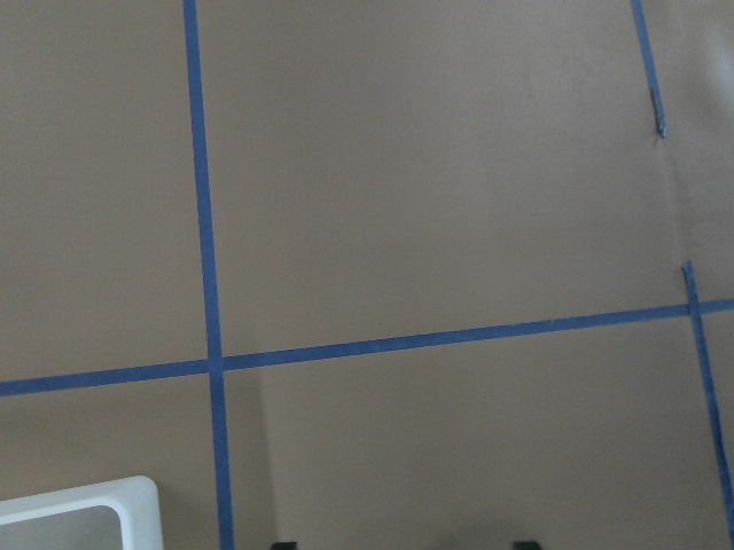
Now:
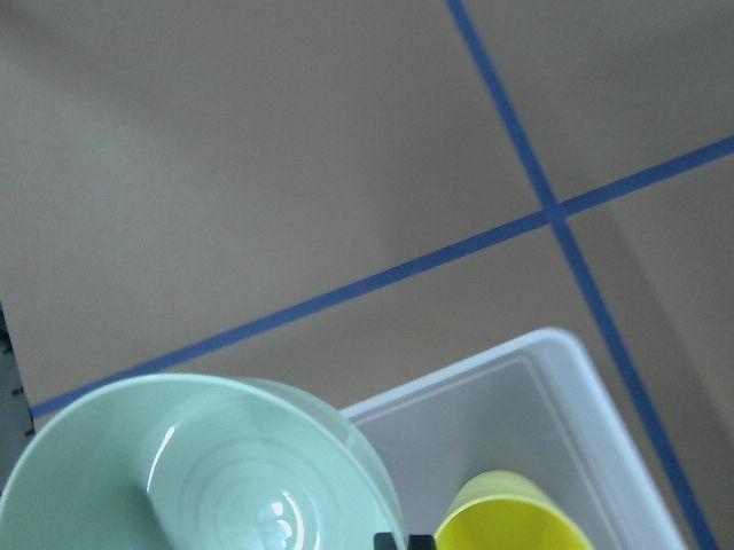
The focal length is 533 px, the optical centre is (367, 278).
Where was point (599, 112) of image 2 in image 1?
[276, 292]
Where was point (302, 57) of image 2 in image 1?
[37, 153]
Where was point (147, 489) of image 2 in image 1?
out of view
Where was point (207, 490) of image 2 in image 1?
out of view
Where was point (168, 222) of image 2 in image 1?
out of view
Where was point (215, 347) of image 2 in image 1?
out of view
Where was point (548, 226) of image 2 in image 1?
[207, 375]
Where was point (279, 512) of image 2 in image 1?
out of view
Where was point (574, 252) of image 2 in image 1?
[220, 403]
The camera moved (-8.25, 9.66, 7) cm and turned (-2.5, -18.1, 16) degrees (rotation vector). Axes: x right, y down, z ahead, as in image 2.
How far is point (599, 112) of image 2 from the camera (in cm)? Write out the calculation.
Same point in image 1: (276, 292)
Lens distortion: small
Corrected for the turn = (276, 292) rotated by (2.5, 18.1, -16) degrees = (448, 270)
Parallax in y = 270 - 112 = 158 px
Pixels from centre = 270 - 278 = -8 px
Depth = (focal length × move down - pixels from centre × move ahead) / parallax = (533 × 9.66 - (-8) × 7) / 158 = (5148.78 - (-56)) / 158 = 5204.78 / 158 = 32.9 cm
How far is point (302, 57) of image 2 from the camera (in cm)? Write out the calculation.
Same point in image 1: (37, 153)
Lens distortion: small
Corrected for the turn = (37, 153) rotated by (2.5, 18.1, -16) degrees = (213, 209)
Parallax in y = 209 - 57 = 152 px
Pixels from centre = 209 - 278 = -69 px
Depth = (focal length × move down - pixels from centre × move ahead) / parallax = (533 × 9.66 - (-69) × 7) / 152 = (5148.78 - (-483)) / 152 = 5631.78 / 152 = 37.1 cm
